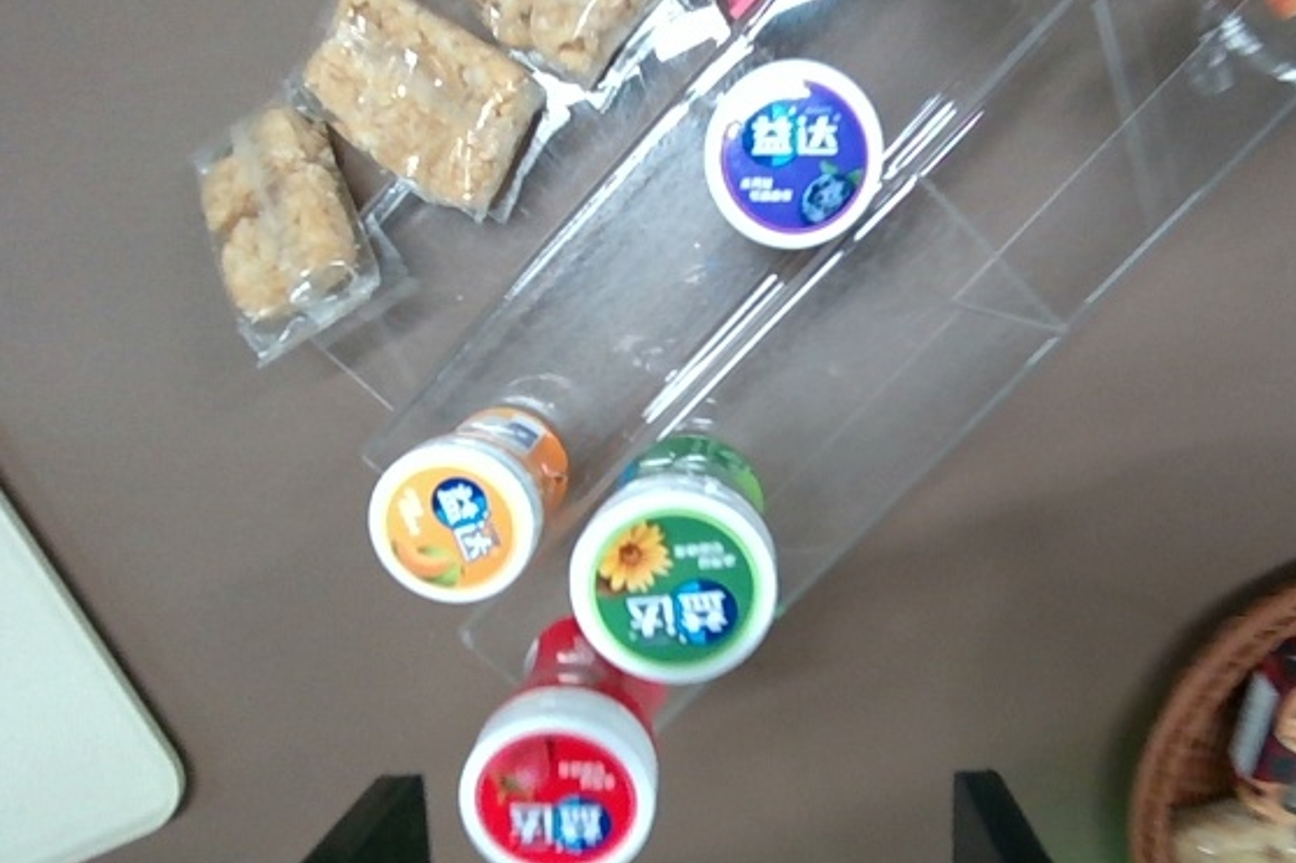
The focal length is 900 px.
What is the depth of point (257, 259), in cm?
39.6
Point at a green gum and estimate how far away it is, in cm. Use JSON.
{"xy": [673, 585], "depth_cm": 23.7}
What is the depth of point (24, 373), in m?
0.45
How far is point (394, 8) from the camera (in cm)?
38.5
